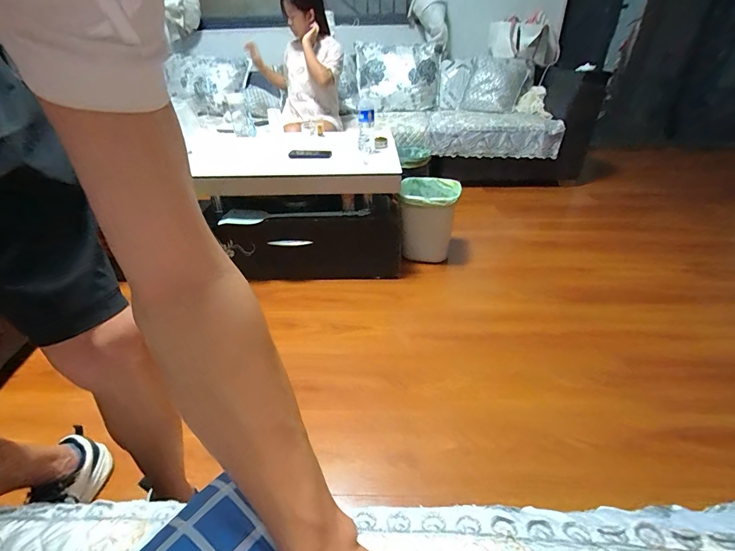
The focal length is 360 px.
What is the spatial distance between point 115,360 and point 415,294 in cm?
102.7

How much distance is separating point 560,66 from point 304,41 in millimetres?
1450

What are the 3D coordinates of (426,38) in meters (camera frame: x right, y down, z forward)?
(0.363, -1.458, 2.189)

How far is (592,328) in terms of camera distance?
116.8 centimetres

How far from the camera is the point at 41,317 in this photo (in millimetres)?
368

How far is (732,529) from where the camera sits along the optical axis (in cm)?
34.2

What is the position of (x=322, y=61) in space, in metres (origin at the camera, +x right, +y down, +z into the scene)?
(-0.227, -1.090, 1.812)

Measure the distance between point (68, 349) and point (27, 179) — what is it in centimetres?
17.7

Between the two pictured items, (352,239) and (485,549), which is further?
(352,239)

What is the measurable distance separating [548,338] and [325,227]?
2.794ft

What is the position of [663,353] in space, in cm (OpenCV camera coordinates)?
(88.4, 23.2, 106.5)

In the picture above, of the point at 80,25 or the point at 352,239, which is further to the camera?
the point at 352,239

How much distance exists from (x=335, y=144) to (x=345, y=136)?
0.127 metres

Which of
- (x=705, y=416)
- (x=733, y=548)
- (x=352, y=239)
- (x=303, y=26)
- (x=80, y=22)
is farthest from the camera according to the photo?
(x=303, y=26)

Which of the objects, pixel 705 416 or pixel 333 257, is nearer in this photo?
pixel 705 416

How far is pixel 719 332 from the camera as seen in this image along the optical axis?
1.118m

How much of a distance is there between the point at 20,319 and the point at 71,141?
0.273 meters

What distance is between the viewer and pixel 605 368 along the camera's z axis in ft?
3.348

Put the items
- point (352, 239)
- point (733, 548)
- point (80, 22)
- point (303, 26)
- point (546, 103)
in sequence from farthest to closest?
1. point (546, 103)
2. point (303, 26)
3. point (352, 239)
4. point (733, 548)
5. point (80, 22)

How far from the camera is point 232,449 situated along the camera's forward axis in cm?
24.6

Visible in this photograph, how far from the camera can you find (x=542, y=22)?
6.807 feet

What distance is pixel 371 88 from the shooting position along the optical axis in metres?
2.259

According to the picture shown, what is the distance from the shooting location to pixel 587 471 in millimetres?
744
